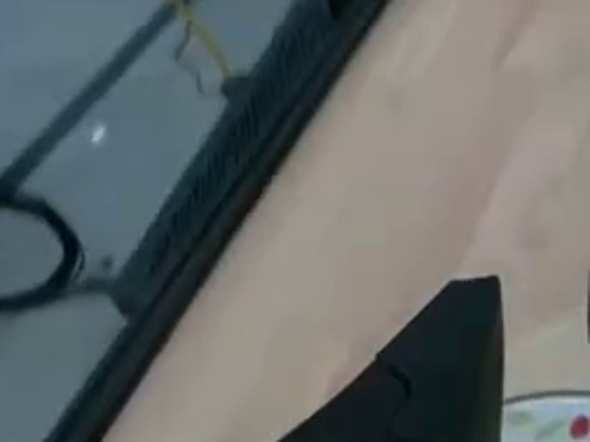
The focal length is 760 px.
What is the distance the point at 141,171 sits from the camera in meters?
1.822

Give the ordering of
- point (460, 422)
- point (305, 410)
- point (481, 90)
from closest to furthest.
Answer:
point (460, 422)
point (305, 410)
point (481, 90)

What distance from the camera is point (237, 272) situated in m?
0.532

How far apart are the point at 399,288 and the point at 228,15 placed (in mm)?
1754

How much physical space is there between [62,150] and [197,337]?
4.969ft

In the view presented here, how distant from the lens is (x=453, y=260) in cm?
49.4

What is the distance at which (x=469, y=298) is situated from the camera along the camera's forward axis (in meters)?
0.092

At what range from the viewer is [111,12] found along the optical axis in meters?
2.236

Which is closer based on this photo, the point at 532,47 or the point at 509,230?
the point at 509,230

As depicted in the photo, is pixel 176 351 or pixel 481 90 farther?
pixel 481 90

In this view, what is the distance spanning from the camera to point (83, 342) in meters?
1.576

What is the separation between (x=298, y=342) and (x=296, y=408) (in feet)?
0.138

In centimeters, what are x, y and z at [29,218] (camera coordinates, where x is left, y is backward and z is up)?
(55.9, -181.0, 1.1)

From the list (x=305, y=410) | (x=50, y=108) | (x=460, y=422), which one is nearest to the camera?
(x=460, y=422)

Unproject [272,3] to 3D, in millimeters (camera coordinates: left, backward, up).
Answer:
(58, -2106, 600)

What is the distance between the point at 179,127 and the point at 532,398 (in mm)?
1552

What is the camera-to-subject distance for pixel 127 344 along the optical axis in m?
0.500

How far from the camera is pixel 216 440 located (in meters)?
0.465

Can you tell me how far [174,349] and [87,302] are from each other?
3.842ft

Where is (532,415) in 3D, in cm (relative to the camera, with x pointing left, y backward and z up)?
(-13.3, -41.8, -11.0)

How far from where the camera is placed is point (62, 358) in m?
1.566

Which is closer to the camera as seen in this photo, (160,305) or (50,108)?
(160,305)

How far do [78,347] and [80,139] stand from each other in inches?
22.65
